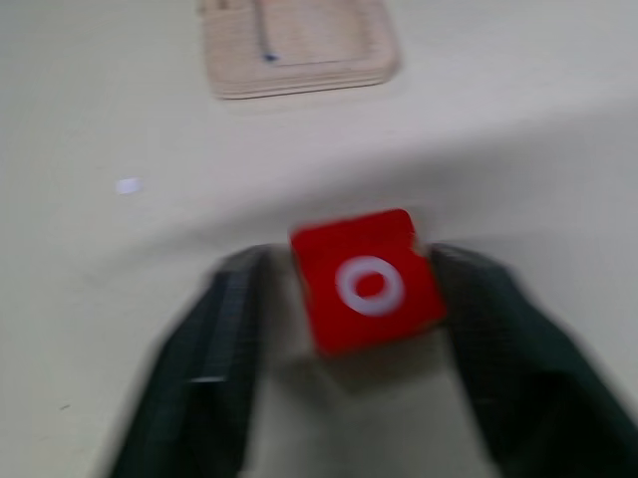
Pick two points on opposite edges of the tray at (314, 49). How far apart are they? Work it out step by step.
Actual size ≈ 6.6 cm
Opposite edges: (203, 49), (399, 49)
Apparent size = 399 - 203 = 196 px
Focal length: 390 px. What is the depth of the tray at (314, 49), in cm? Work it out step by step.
Distance = focal length * actual size / apparent size = 390 * 6.6 / 196 = 13.1 cm
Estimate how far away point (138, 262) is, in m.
0.104
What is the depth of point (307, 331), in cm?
9.9
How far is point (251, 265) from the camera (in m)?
0.095
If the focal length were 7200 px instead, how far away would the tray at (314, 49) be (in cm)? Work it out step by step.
Distance = focal length * actual size / apparent size = 7200 * 6.6 / 196 = 242.4 cm
